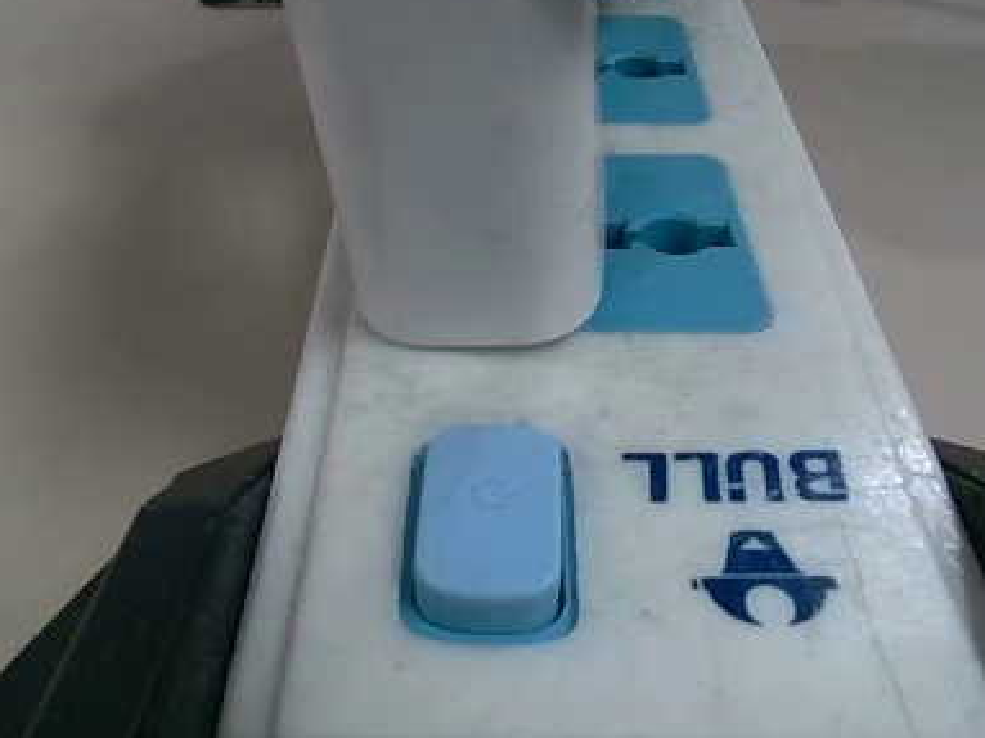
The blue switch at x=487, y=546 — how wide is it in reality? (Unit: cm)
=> ~1.2 cm
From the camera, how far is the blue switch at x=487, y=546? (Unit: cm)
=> ~7.5 cm
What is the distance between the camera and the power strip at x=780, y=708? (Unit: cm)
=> ~6.9 cm
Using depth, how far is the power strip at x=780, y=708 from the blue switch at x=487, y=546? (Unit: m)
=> ~0.023 m
